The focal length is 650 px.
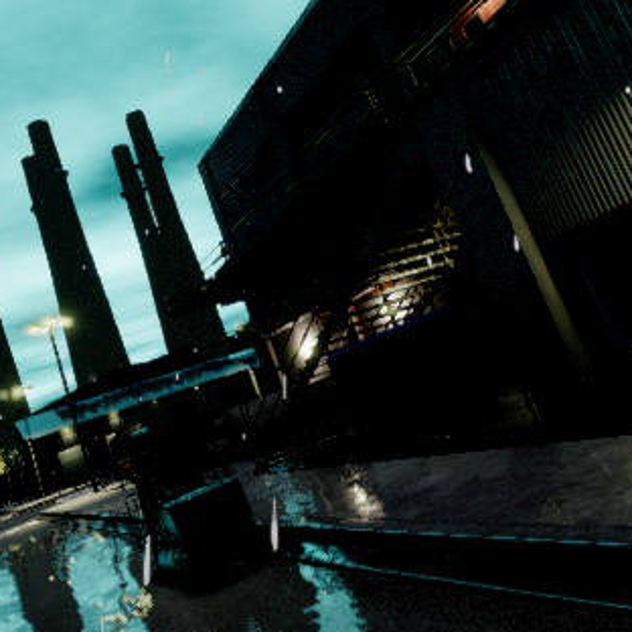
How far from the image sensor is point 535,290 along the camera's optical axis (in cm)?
882

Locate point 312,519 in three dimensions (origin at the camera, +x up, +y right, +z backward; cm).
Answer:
(-275, -9, -922)

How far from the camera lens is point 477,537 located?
6.10 metres

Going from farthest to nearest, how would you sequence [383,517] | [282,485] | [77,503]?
[77,503] → [282,485] → [383,517]

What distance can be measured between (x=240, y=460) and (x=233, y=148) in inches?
600

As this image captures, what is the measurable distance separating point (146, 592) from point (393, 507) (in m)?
4.07

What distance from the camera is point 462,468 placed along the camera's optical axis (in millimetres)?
9209

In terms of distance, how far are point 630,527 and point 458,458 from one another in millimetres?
4965

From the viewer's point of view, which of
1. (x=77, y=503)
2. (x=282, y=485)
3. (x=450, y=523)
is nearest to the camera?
(x=450, y=523)

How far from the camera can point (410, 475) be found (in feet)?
33.1

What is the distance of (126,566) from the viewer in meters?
12.5

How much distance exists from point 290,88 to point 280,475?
56.0ft

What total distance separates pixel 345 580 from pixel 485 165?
5.53m

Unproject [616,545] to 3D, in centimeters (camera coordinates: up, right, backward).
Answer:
(-158, 208, -488)

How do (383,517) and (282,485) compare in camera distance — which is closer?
(383,517)

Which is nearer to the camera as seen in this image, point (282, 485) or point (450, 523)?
point (450, 523)

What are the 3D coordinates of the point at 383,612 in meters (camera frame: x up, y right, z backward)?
(-2.53, 0.55, -5.92)

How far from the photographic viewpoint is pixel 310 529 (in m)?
8.83

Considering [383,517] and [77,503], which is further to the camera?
[77,503]

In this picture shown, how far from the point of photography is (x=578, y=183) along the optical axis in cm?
812

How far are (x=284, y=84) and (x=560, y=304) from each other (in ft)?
68.1

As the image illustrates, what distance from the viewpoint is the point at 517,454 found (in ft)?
29.2

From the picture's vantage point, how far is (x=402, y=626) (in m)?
5.50
